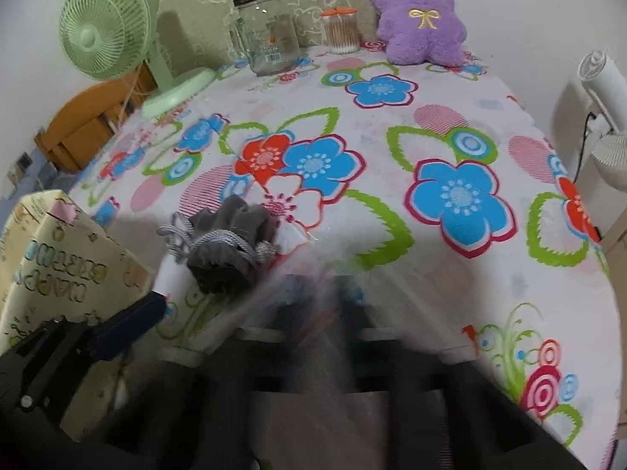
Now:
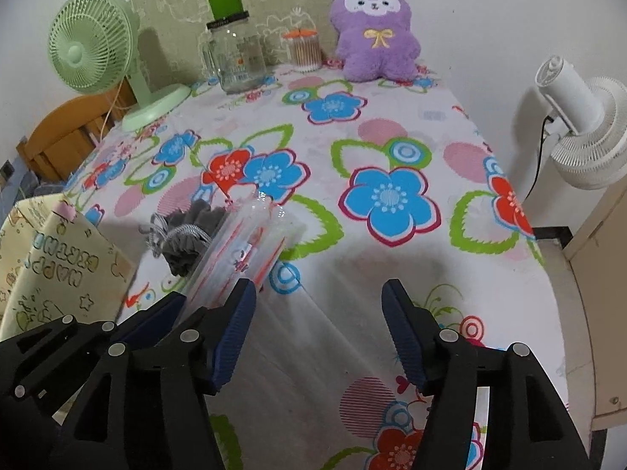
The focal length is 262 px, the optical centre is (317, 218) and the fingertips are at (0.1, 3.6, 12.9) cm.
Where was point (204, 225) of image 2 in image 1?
[242, 230]
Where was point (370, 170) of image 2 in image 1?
[435, 163]
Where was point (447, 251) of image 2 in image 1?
[526, 263]
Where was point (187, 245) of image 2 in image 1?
[220, 258]
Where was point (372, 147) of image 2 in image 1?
[432, 136]
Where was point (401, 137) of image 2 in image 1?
[463, 126]
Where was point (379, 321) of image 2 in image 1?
[460, 351]
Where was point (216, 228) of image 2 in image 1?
[257, 234]
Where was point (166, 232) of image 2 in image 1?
[192, 238]
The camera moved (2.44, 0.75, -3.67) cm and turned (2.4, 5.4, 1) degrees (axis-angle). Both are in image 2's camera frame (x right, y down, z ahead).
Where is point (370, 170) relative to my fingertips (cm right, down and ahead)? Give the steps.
Match in image 1: (435, 163)
Lens distortion: too large to triangulate
Depth by eye ≈ 22.7 cm
Right of the camera ≈ 4.7 cm
Down from the camera ≈ -4.3 cm
From the fingertips = (right, down, depth) - fingertips = (4.7, -4.3, 22.7) - (0.1, 3.6, 12.9) = (4.6, -7.9, 9.8) cm
Would the fingertips close on that exact spot? no
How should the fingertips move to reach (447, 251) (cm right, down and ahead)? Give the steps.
Match in image 1: (526, 263)
Lens distortion: too large to triangulate
Depth by eye ≈ 16.6 cm
Right of the camera ≈ 9.1 cm
Down from the camera ≈ 2.3 cm
From the fingertips = (right, down, depth) - fingertips = (9.1, 2.3, 16.6) - (0.1, 3.6, 12.9) = (9.0, -1.3, 3.7) cm
Would the fingertips close on that exact spot? no
